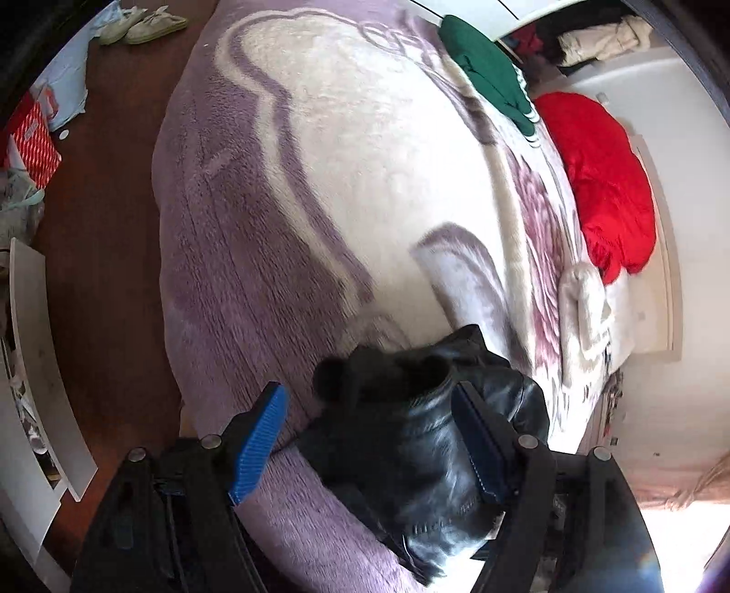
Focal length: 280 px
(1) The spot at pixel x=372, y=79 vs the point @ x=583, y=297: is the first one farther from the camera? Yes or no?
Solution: no
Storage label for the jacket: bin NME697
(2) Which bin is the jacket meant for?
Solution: Bin NME697
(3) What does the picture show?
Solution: A two-fingered gripper is over a bed with a purple and cream blanket, a shiny black item, and red and green fabric, with shoes on the floor nearby.
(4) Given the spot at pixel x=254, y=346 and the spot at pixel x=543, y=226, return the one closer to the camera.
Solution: the spot at pixel x=254, y=346
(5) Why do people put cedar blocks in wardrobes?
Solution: Their scent helps keep moths away and freshens the clothes.
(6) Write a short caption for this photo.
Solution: A gripper reaches toward a black, leather-like item on a bed.
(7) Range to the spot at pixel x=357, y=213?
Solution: 0.228 m
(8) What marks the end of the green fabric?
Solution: White stripes
